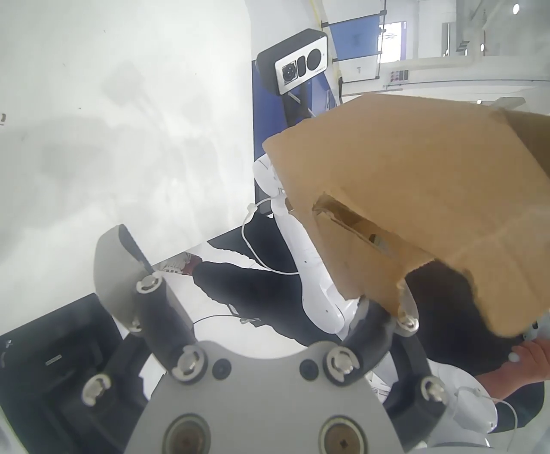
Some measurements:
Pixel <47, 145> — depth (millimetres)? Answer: 205 mm
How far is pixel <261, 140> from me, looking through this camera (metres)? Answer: 0.669 m
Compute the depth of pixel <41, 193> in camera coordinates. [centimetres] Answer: 20.6 cm
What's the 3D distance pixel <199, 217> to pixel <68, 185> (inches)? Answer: 9.0 in
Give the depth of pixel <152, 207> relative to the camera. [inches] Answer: 13.2 in
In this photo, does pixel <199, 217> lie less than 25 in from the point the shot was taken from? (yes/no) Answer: yes
